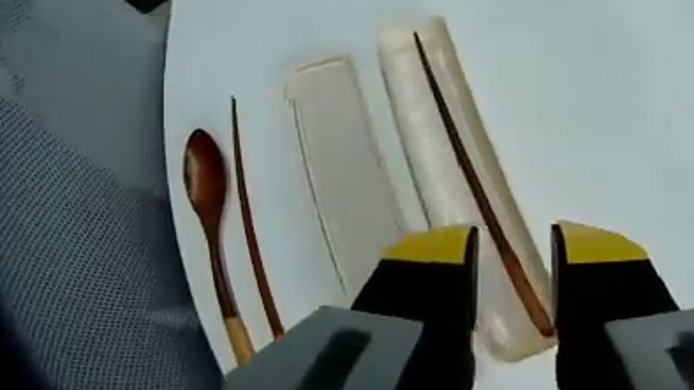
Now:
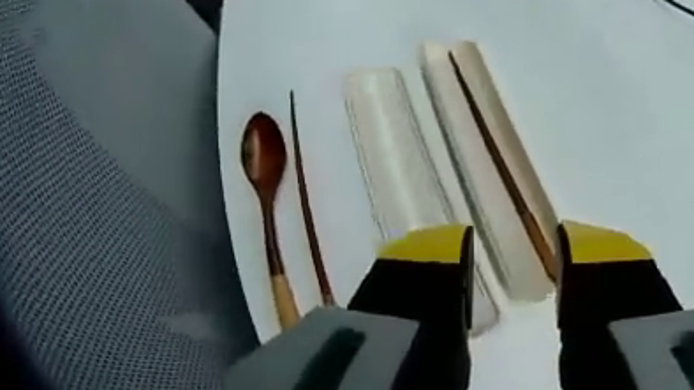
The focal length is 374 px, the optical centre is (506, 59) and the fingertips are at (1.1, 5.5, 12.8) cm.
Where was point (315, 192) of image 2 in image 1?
[258, 215]
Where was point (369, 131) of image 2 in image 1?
[316, 138]
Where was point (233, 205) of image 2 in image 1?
[182, 232]
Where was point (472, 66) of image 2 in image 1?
[441, 49]
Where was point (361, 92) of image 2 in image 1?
[309, 90]
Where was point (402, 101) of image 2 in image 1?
[355, 98]
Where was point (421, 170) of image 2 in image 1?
[374, 181]
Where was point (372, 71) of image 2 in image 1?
[322, 62]
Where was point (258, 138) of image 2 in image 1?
[197, 159]
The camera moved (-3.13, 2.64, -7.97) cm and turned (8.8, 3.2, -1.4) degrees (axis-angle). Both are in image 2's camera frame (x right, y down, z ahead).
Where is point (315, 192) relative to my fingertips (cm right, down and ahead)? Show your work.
In image 1: (258, 215)
Lens distortion: too large to triangulate
Depth ≈ 24.3 cm
Right of the camera ≈ -14.5 cm
Down from the camera ≈ 10.1 cm
From the fingertips = (right, down, depth) − fingertips = (-14.5, 10.1, 24.3) − (1.1, 5.5, 12.8) = (-15.6, 4.6, 11.5) cm
If I closed now, would that point be between the fingertips? no
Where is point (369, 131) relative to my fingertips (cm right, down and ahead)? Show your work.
In image 1: (316, 138)
Lens distortion: too large to triangulate
Depth ≈ 29.0 cm
Right of the camera ≈ -11.4 cm
Down from the camera ≈ 6.0 cm
From the fingertips = (right, down, depth) − fingertips = (-11.4, 6.0, 29.0) − (1.1, 5.5, 12.8) = (-12.5, 0.5, 16.2) cm
If I closed now, would that point be between the fingertips? no
